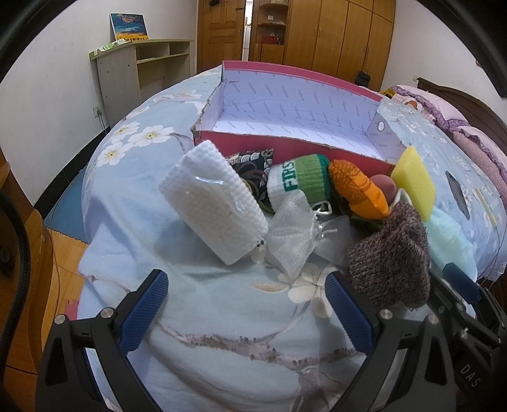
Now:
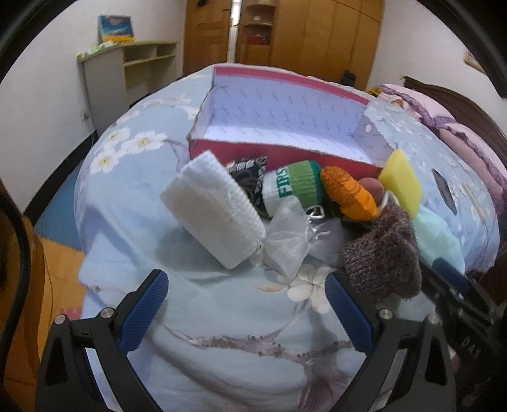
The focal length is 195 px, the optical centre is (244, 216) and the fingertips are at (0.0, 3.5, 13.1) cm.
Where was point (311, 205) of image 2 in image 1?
[318, 201]
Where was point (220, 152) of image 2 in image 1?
[223, 144]
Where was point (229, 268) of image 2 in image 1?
[228, 264]
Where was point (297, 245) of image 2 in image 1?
[301, 243]
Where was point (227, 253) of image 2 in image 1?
[226, 247]
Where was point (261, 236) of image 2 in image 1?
[262, 231]
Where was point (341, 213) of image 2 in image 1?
[350, 210]
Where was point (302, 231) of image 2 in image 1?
[307, 228]
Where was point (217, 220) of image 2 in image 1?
[216, 213]
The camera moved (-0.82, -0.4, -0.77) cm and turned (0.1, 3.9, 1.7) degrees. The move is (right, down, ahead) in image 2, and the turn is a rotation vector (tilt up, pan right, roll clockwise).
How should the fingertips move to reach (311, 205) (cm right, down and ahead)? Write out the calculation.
In image 1: (318, 201)
Lens distortion: small
With the camera's turn undone = (318, 201) rotated by (-0.1, -3.9, -1.7) degrees = (303, 200)
Parallax in x = 303 − 311 = -8 px, too small to triangulate
Depth ≈ 15.8 cm
Right of the camera ≈ 5.6 cm
Down from the camera ≈ -0.9 cm
Offset = (right, down, depth) − fingertips = (5.6, -0.9, 15.8) − (0.0, 3.5, 13.1) = (5.6, -4.4, 2.7) cm
Between the fingers? no
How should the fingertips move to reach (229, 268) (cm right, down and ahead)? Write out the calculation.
In image 1: (228, 264)
Lens distortion: small
With the camera's turn undone = (228, 264) rotated by (-0.1, -3.9, -1.7) degrees = (216, 265)
Parallax in x = 216 − 229 = -13 px
Pixels from centre = 216 − 244 = -28 px
Depth = (focal length × move right − pixels from centre × move ahead) / parallax = (195 × (-0.82) − (-28) × (-0.77)) / (-13) = (-159.9 − 21.56) / (-13) = -181.46 / (-13) = 14.0 cm
Right of the camera ≈ -1.1 cm
Down from the camera ≈ 3.9 cm
Offset = (right, down, depth) − fingertips = (-1.1, 3.9, 14.0) − (0.0, 3.5, 13.1) = (-1.1, 0.4, 0.9) cm
Between the fingers? maybe
